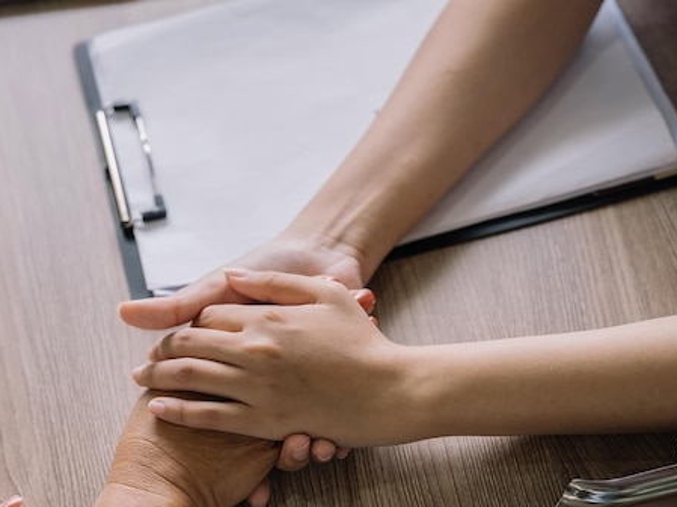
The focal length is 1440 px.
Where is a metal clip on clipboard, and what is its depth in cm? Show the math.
Position in the image: (116, 171)
Edge pixels: (113, 103), (140, 221)
Size in pixels = √((140 - 113)² + (221 - 103)²) = 121 px
True size ≈ 8.5 cm
Depth = focal length × true size / size in pixels = 1440 × 8.5 / 121 = 101.2 cm
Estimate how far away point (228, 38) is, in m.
1.097
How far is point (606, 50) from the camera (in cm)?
104.6
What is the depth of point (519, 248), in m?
0.974
